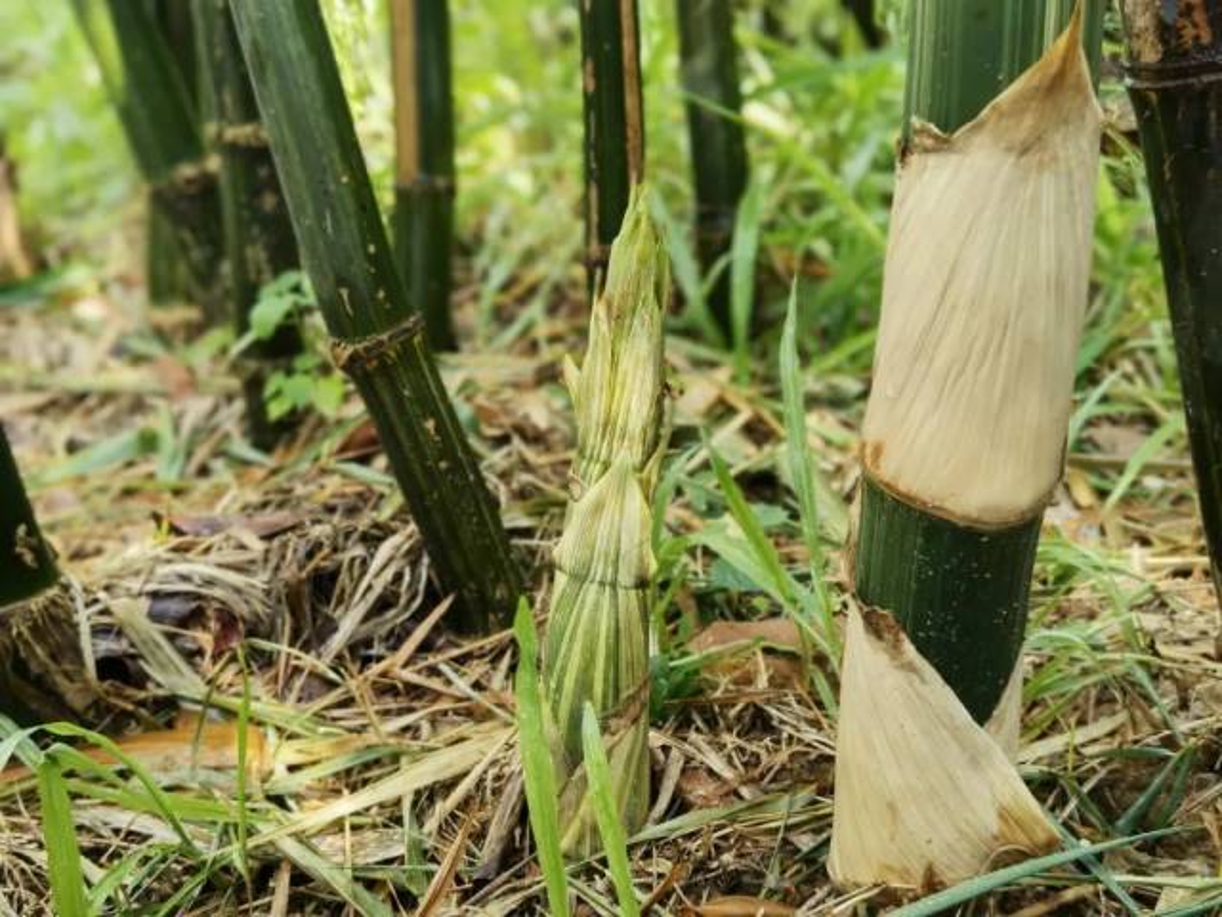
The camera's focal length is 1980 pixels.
How long is the bamboo node at x=375, y=346 please?
A) 0.03 m B) 0.05 m
=> B) 0.05 m
Let me check the distance from the bamboo node at x=375, y=346 to the green grass blade at x=804, y=463.
A) 0.23 m B) 0.06 m C) 0.11 m D) 0.03 m
=> A) 0.23 m
The green grass blade at x=804, y=463 — real length?
A) 0.94 m B) 0.43 m C) 2.06 m D) 0.20 m
=> D) 0.20 m
How long is it, the thin bamboo stalk at x=611, y=537?
A) 0.30 m B) 0.20 m
=> A) 0.30 m
